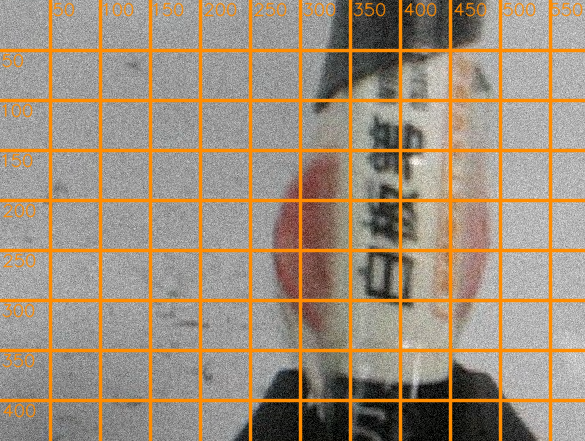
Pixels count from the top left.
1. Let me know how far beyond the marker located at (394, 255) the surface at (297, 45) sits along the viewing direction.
0.112 metres
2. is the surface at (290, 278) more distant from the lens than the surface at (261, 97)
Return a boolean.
false
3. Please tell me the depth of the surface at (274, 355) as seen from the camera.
0.251 metres
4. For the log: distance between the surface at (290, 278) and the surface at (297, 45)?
0.112 metres
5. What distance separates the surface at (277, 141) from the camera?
0.220 metres
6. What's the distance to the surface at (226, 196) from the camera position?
0.228 metres
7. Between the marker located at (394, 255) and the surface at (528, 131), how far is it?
0.130 metres
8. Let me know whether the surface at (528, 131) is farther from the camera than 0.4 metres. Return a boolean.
false
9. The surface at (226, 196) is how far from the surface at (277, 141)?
0.021 metres
